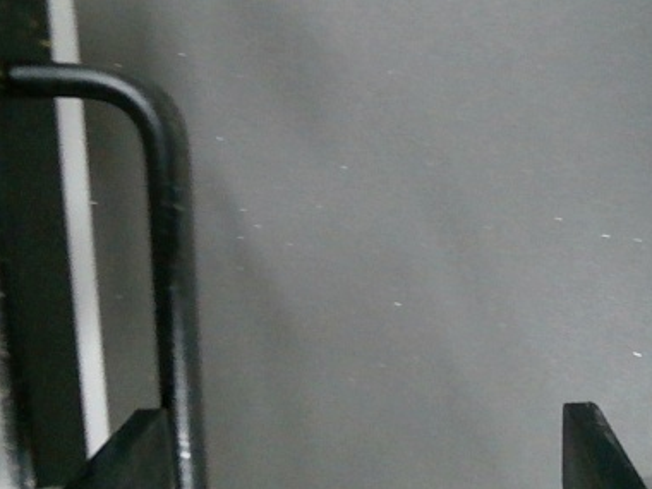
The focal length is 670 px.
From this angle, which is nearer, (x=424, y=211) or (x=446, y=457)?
(x=424, y=211)

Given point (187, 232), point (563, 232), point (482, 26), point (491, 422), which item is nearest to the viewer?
point (187, 232)

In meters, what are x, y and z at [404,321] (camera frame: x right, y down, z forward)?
(0.036, 0.035, 0.306)

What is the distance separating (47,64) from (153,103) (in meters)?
0.02

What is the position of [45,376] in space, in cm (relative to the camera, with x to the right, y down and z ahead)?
(-6.2, 2.9, 16.1)

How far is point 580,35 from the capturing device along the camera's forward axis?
26.8cm

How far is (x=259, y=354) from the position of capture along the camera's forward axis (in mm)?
314

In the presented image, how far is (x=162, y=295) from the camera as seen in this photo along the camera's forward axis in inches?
6.14

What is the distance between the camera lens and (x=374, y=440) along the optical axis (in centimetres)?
32.3

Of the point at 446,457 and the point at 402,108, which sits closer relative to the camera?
the point at 402,108

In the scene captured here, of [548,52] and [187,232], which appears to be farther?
[548,52]

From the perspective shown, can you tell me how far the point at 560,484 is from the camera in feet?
1.06

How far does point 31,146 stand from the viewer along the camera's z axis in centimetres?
15.5

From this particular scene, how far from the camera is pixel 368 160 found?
28.8cm

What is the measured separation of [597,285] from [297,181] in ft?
0.48

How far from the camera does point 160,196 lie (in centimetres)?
15.0

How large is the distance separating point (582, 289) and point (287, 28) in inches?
6.91

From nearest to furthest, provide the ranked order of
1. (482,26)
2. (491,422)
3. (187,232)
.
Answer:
(187,232), (482,26), (491,422)

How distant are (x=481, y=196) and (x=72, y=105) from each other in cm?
17.5

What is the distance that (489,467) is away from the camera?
1.060ft

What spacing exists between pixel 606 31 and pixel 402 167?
0.11 metres

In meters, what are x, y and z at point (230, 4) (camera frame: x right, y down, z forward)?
(-0.039, -0.099, 0.275)

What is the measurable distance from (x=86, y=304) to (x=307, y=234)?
0.12 metres
